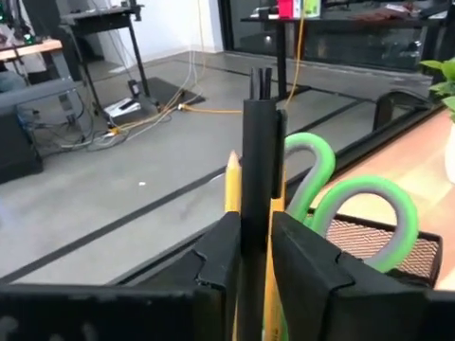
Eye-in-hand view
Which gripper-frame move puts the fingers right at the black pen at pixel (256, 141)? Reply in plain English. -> Relative to the gripper's fingertips, the black pen at pixel (256, 141) is positioned 0.0 inches right, 1.3 inches up and 0.2 inches back.
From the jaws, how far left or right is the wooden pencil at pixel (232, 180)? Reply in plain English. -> Taken left-right from the claw, the wooden pencil at pixel (232, 180) is located 0.3 inches left.
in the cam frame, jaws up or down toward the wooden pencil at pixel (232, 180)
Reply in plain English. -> To point right at the wooden pencil at pixel (232, 180), the image-frame shift for the gripper is up.
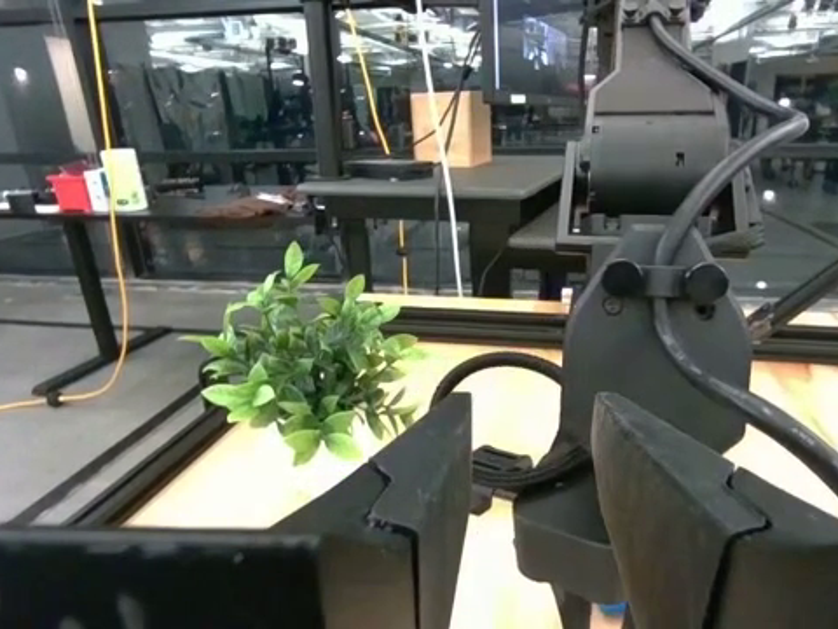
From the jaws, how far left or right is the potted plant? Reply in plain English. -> Taken left-right from the claw, the potted plant is located 5.2 inches left.
